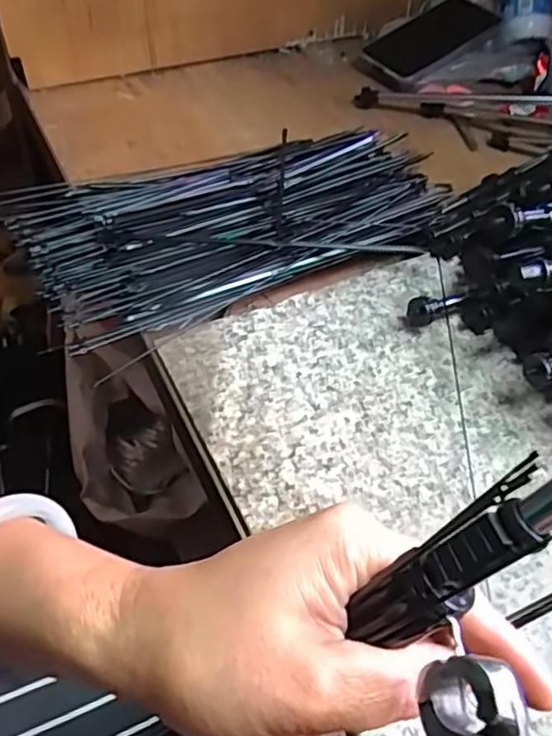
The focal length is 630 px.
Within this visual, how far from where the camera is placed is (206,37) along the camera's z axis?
2.188 ft

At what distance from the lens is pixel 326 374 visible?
40.1 centimetres

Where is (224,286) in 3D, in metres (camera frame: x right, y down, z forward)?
(-0.036, -0.057, 0.437)

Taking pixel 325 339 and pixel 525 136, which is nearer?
pixel 325 339

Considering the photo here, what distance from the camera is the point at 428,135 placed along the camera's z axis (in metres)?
0.622

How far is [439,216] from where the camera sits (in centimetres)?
48.7

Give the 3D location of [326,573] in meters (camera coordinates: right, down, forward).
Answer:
(0.014, 0.058, 0.180)

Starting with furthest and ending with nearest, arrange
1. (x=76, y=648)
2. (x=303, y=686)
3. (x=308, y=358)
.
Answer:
(x=308, y=358) → (x=76, y=648) → (x=303, y=686)

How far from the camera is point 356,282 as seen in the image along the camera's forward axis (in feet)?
1.485

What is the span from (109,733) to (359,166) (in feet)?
1.430

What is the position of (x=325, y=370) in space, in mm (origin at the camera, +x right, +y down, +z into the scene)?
(31, 1, 402)

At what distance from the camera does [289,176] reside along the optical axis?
0.491 m

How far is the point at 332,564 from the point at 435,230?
35.5 centimetres

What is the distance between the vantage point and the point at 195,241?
1.475ft

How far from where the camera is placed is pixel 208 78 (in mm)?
649

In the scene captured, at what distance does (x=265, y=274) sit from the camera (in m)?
0.444

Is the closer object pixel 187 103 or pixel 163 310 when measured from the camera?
pixel 163 310

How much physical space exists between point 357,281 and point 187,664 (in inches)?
12.92

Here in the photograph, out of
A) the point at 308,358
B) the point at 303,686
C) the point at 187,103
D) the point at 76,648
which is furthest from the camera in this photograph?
the point at 187,103

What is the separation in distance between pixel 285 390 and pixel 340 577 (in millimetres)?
216

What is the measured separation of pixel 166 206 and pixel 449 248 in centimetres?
21.3

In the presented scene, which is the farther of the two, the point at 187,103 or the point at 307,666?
the point at 187,103

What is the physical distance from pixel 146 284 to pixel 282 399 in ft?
0.412
